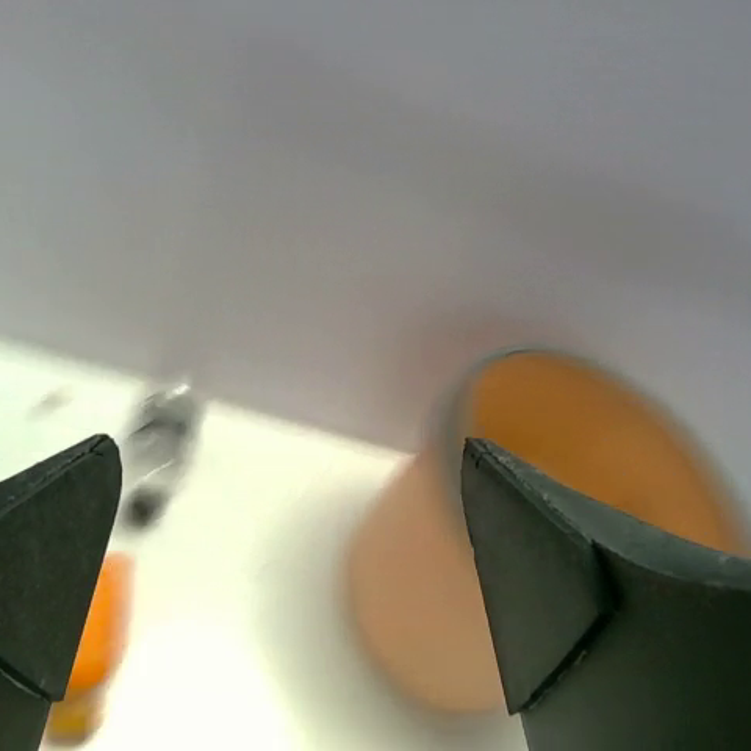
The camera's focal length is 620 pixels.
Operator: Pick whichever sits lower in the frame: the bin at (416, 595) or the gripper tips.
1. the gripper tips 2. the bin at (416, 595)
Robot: 2.
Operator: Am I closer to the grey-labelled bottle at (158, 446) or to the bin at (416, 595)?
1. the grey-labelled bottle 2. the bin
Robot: 2.
